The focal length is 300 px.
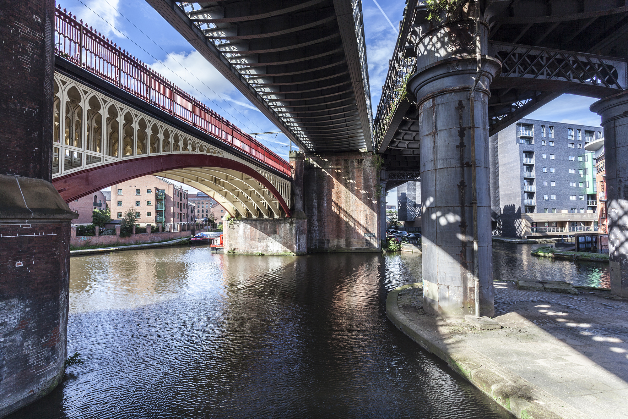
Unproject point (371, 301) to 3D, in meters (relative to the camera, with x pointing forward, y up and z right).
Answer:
(10.70, -3.31, 2.09)

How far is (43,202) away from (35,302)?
1.59 meters

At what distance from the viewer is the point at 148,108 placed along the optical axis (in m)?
8.48

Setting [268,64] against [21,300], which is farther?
[268,64]

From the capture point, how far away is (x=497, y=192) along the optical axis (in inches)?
1794

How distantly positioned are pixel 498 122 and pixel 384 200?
19.3 meters

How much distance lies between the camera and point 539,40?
31.1ft

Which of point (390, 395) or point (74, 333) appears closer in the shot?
point (390, 395)

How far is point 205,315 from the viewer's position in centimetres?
959

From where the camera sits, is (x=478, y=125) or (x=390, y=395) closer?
(x=390, y=395)

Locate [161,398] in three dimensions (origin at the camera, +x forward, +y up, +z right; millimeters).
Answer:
(5043, -3207, -2586)

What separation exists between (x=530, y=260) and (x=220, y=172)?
21833 millimetres

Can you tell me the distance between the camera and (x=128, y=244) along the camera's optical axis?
3278cm

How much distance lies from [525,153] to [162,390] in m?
50.6

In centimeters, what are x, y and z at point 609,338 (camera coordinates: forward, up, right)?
(609, -263, 605)

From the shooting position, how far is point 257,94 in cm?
1438

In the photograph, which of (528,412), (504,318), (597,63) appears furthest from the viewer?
(597,63)

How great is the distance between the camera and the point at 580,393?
4.19 meters

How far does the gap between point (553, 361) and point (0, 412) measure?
8.67 metres

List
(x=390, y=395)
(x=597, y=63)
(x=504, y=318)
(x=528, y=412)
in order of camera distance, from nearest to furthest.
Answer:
1. (x=528, y=412)
2. (x=390, y=395)
3. (x=504, y=318)
4. (x=597, y=63)

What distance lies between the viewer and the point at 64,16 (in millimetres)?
5992

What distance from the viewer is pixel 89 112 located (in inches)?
283

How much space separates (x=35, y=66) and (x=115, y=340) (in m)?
6.17
